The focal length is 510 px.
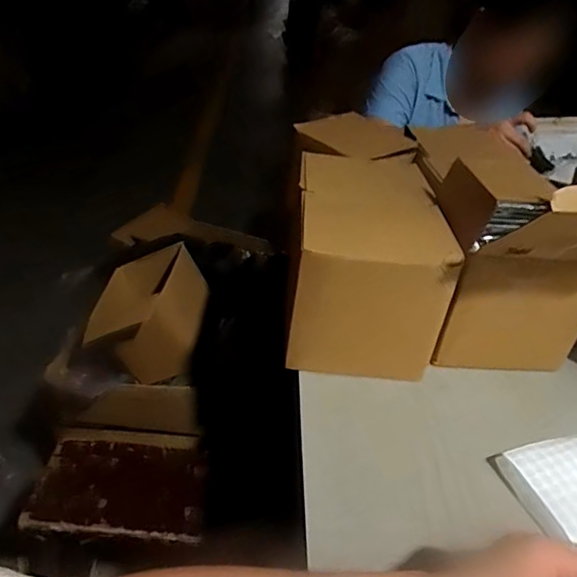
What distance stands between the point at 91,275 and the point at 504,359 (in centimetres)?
161.2

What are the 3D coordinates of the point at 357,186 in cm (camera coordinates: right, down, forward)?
(8.5, -12.6, 63.6)

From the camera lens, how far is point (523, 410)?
0.585 metres

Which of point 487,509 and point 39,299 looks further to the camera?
point 39,299

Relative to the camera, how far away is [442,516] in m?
0.505

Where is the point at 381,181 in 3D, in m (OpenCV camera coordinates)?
(0.120, -0.137, 0.662)

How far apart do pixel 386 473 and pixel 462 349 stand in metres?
0.189

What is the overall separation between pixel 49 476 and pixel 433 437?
55.8 centimetres

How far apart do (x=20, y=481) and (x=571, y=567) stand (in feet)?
4.224

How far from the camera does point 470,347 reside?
2.083ft

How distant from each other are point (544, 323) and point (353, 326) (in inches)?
9.03

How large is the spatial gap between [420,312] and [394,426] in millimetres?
130

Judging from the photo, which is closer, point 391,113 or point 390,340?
point 390,340

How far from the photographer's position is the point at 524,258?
543 millimetres

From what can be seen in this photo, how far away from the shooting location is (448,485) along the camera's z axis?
1.717ft

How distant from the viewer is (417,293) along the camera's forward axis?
1.768ft

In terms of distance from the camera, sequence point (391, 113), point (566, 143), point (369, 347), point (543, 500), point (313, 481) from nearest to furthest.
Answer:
point (543, 500) → point (313, 481) → point (369, 347) → point (391, 113) → point (566, 143)

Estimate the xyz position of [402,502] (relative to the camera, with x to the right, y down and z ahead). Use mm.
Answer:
(115, 216, 520)

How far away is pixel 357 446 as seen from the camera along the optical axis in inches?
22.09

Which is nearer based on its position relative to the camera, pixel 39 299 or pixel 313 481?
pixel 313 481

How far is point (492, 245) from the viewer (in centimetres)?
50.8

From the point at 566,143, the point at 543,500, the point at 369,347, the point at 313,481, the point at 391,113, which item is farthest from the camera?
the point at 566,143

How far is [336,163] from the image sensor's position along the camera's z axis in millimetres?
688
